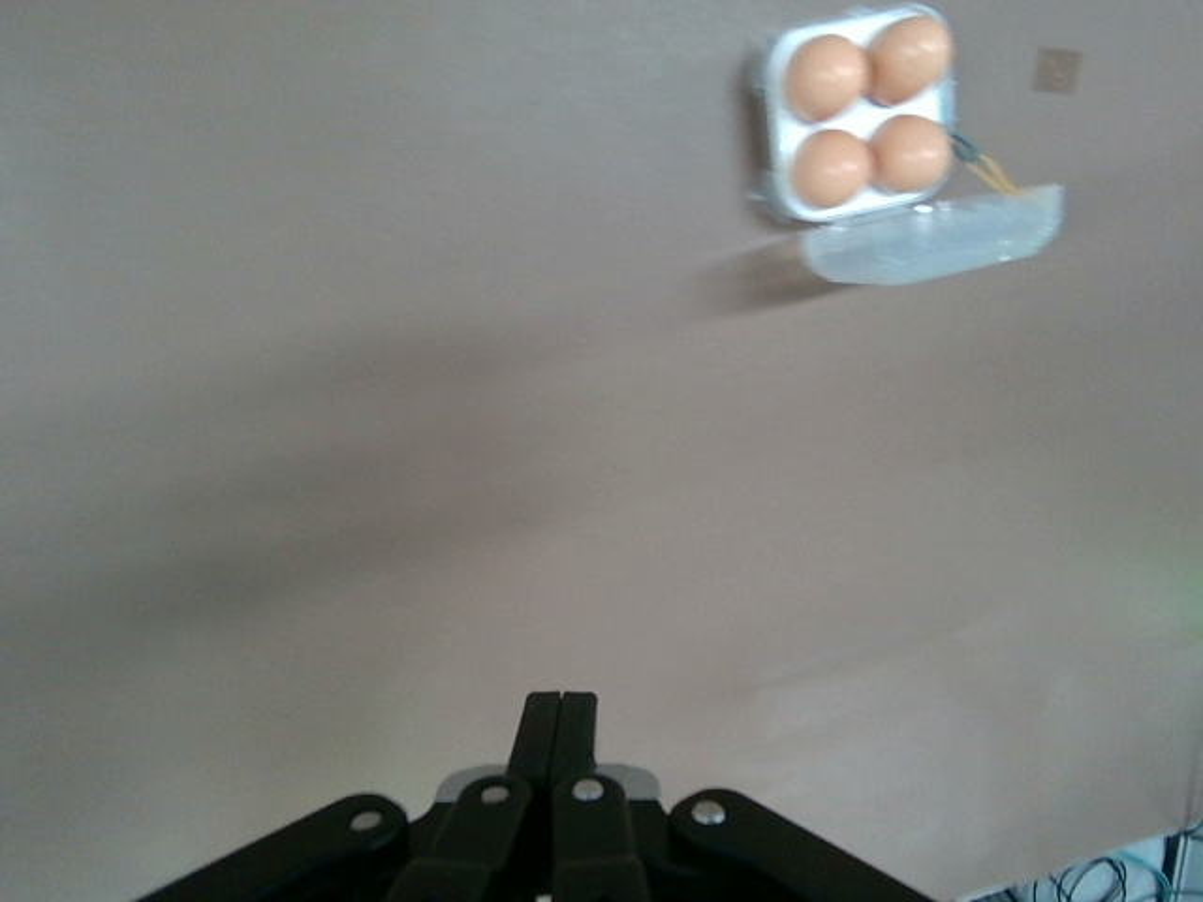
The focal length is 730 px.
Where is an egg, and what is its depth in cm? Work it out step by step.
Pixel: (829, 66)
Edge pixels: (807, 42), (841, 109)
Size in the image = sqrt((841 - 807)^2 + (109 - 42)^2) = 75 px
Actual size: about 3.8 cm
Distance = focal length * actual size / size in the image = 730 * 3.8 / 75 = 37.0 cm
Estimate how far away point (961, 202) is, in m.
0.45
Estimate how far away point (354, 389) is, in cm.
43.0
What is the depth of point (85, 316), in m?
0.39
